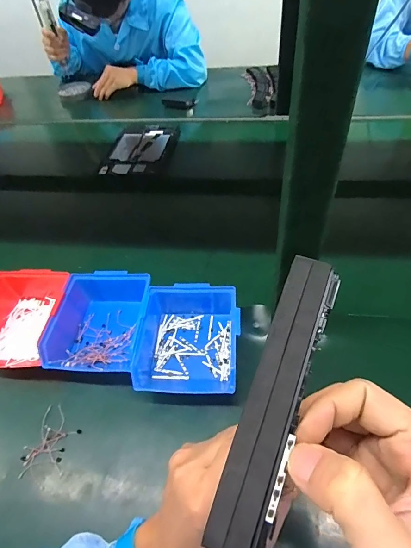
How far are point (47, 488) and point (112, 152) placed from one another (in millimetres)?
734

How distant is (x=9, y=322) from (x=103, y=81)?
872 mm

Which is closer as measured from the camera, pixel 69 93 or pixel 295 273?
pixel 295 273

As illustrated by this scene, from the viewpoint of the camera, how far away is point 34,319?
51.7 centimetres

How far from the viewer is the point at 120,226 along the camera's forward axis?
31.30 inches

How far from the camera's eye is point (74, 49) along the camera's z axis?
1165 millimetres

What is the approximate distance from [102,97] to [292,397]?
1180 millimetres

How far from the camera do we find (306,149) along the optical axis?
0.892 feet

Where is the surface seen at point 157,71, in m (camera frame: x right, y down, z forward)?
(-0.150, -0.633, 1.048)

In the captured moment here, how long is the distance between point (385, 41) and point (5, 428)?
135.7 centimetres

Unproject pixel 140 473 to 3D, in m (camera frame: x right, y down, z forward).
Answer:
(-0.073, 0.222, 0.385)

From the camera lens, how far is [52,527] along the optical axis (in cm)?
35.8

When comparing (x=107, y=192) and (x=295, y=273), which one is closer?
(x=295, y=273)

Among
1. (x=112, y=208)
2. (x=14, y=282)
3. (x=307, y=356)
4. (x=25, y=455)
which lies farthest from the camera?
(x=112, y=208)

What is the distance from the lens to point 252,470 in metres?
0.160

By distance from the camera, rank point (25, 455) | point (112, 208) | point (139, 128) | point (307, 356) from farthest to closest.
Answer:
1. point (139, 128)
2. point (112, 208)
3. point (25, 455)
4. point (307, 356)

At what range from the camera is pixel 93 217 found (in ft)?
2.600

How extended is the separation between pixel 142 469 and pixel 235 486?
272mm

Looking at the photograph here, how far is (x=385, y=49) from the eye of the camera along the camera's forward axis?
1.025m

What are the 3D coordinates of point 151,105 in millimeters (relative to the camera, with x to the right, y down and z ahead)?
(-183, -571, 1139)

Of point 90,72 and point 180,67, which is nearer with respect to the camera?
point 180,67

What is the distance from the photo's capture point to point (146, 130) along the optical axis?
0.917m

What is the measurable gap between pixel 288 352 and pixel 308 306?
0.028 meters
